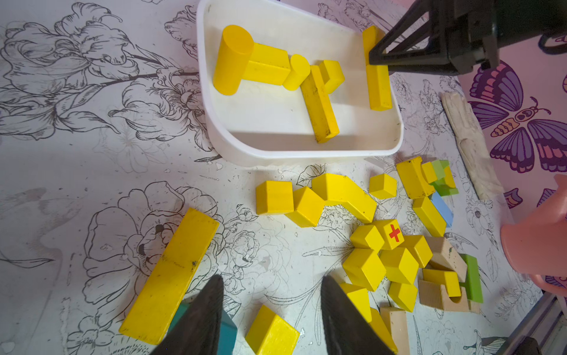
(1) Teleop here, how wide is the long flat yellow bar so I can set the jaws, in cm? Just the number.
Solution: 2.9
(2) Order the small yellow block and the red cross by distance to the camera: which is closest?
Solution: small yellow block
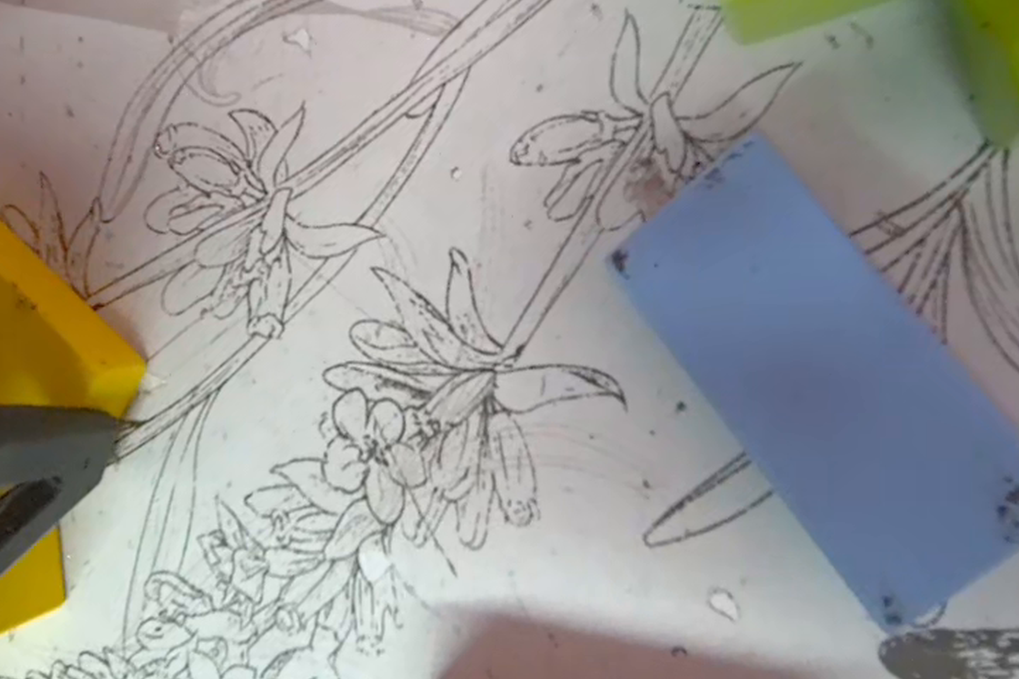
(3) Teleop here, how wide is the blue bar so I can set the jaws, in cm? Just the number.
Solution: 2.9
